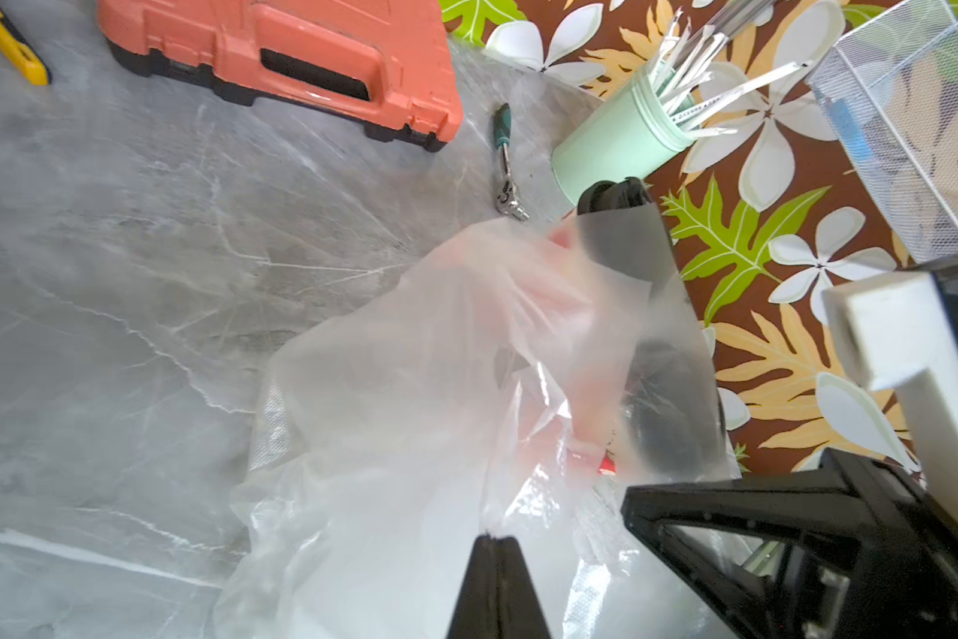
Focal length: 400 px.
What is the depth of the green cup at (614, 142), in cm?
46.9
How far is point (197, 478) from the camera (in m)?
0.248
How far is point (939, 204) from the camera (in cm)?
41.4
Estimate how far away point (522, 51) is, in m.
0.605
